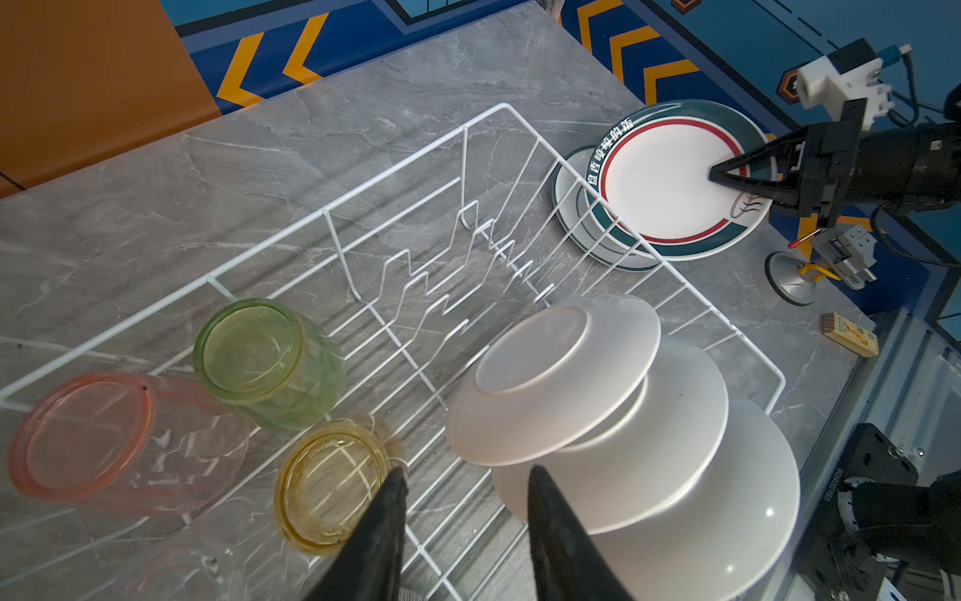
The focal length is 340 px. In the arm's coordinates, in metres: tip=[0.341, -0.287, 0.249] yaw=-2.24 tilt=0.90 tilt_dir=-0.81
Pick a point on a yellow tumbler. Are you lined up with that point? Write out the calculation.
Yellow tumbler: pixel (334, 479)
Where the gripper would land if lowered vertically: (421, 469)
Error right in the image: about -0.055 m
Error up in the image: about -0.001 m
Image right, in the arm's axes = (cos(yaw), sin(yaw)) = (cos(-2.24), sin(-2.24)) = (-0.620, -0.784)
Image up, in the arm's axes = (-sin(yaw), cos(yaw)) = (0.784, -0.620)
Move = error right * image right + error up * image up = -0.055 * (-0.620, -0.784) + (-0.001) * (0.784, -0.620) = (0.033, 0.044) m
New position = tip + move = (0.341, -0.287) + (0.033, 0.044) = (0.374, -0.243) m
Length of the move = sqrt(0.033^2 + 0.044^2) = 0.055 m
Lined up (within 0.02 m)? 0.055 >= 0.02, so no
